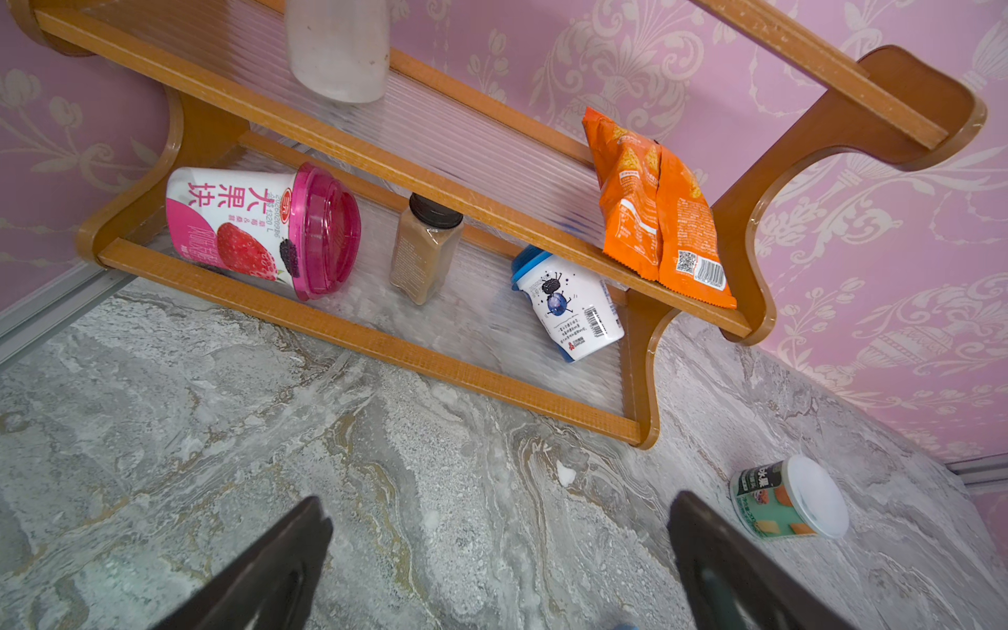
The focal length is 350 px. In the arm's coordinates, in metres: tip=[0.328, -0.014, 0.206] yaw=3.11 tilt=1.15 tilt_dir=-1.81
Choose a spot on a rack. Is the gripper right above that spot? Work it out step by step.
Rack: at (898, 127)
Going straight down, the gripper lands at: (380, 557)
Gap right in the picture ≈ 0.195 m
Gap up in the picture ≈ 0.173 m
Picture right, in the arm's axes = (cos(yaw), sin(yaw)) = (cos(3.11), sin(3.11)) = (-1.000, 0.032)
Picture up, in the arm's axes = (-sin(yaw), cos(yaw)) = (-0.032, -1.000)
Move = gap right × picture right + gap up × picture up = 0.195 × (-1.000, 0.032) + 0.173 × (-0.032, -1.000) = (-0.201, -0.167) m
New position = tip + move = (0.328, -0.014) + (-0.201, -0.167) = (0.127, -0.181) m
Length of the move = √((-0.201)² + (-0.167)²) = 0.261 m
Lined up (within 0.02 m)? 0.261 ≥ 0.02, so no
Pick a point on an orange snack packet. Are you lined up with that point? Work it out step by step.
Orange snack packet: at (625, 154)
Going straight down, the gripper lands at: (380, 557)
Gap right in the picture ≈ 0.098 m
Gap up in the picture ≈ 0.223 m
Picture right, in the arm's axes = (cos(yaw), sin(yaw)) = (cos(3.11), sin(3.11)) = (-1.000, 0.032)
Picture up, in the arm's axes = (-sin(yaw), cos(yaw)) = (-0.032, -1.000)
Move = gap right × picture right + gap up × picture up = 0.098 × (-1.000, 0.032) + 0.223 × (-0.032, -1.000) = (-0.105, -0.220) m
New position = tip + move = (0.328, -0.014) + (-0.105, -0.220) = (0.223, -0.234) m
Length of the move = √((-0.105)² + (-0.220)²) = 0.244 m
Lined up (within 0.02 m)? 0.244 ≥ 0.02, so no
